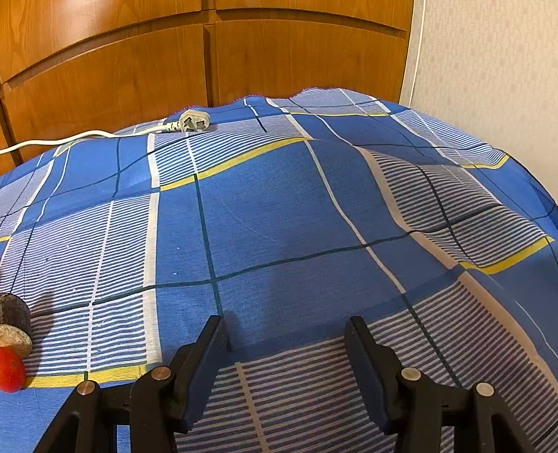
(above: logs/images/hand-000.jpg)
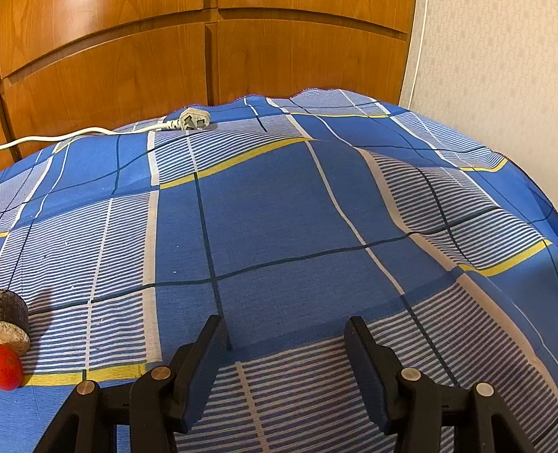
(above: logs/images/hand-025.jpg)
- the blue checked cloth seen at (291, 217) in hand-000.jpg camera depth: 7.2 in
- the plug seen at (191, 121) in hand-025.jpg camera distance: 11.2 in
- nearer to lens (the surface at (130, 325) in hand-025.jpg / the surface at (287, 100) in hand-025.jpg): The surface at (130, 325) in hand-025.jpg
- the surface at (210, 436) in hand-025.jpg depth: 3.1 in
